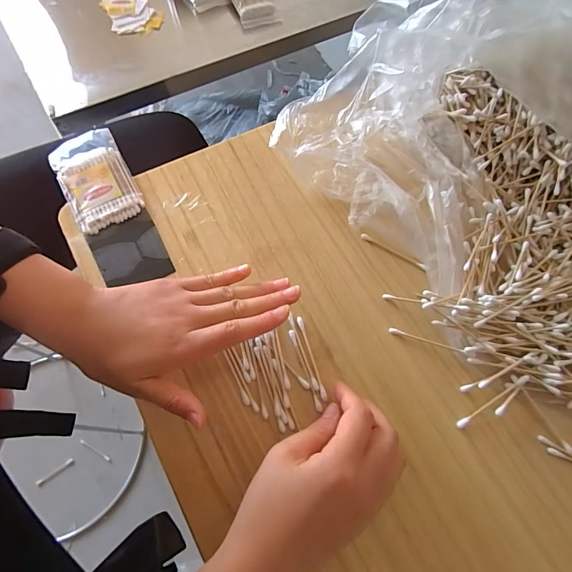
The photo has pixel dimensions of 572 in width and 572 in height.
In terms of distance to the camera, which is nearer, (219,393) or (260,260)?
(219,393)

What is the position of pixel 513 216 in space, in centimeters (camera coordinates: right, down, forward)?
(21.9, -6.7, 35.7)

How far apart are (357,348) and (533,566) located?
19.5 centimetres

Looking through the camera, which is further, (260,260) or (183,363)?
(260,260)

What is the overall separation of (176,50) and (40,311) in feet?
1.545

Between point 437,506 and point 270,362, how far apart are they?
16.6cm

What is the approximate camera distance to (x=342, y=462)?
0.221 meters

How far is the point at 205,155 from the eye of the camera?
1.313ft

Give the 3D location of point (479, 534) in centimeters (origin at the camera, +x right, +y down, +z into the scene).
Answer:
(14.3, 18.3, 27.4)

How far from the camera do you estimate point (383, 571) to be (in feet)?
0.863

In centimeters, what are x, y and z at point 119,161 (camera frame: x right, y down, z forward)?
(-17.0, -12.7, 37.7)

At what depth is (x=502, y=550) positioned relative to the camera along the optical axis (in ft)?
0.886

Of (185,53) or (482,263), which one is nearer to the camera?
(482,263)

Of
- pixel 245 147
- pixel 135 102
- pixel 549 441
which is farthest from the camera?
pixel 135 102

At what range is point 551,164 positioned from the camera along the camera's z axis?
35.4cm

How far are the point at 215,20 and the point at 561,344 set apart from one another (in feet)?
2.113

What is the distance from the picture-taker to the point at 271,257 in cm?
35.6

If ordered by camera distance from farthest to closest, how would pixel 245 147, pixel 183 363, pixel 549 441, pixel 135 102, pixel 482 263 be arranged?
pixel 135 102 → pixel 245 147 → pixel 482 263 → pixel 549 441 → pixel 183 363

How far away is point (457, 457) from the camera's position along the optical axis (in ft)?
0.962

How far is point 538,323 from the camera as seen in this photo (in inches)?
12.59

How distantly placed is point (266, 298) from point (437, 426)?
6.89 inches

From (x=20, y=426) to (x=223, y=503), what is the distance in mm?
232

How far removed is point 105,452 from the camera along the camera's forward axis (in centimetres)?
75.2
